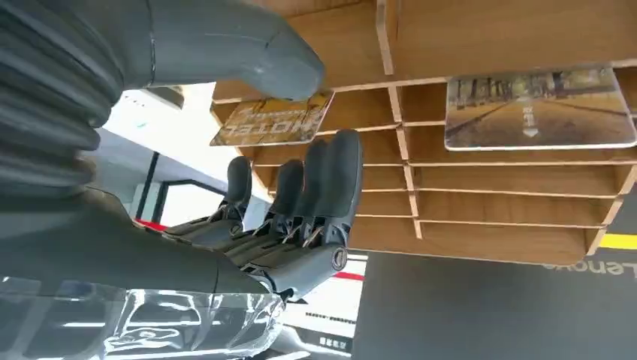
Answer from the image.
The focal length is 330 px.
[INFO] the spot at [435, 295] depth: 26.7 cm
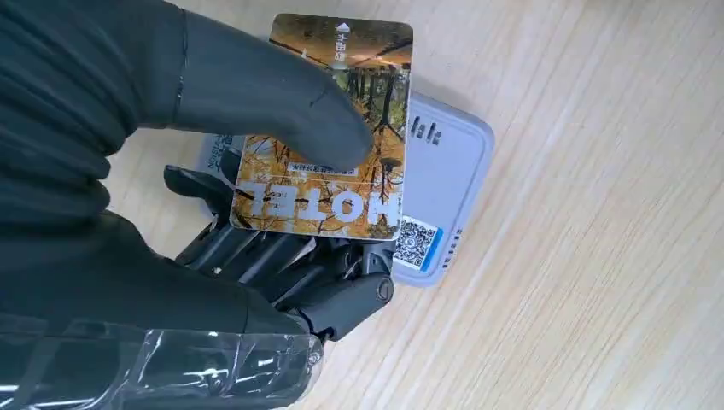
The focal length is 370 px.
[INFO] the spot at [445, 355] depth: 22.7 cm
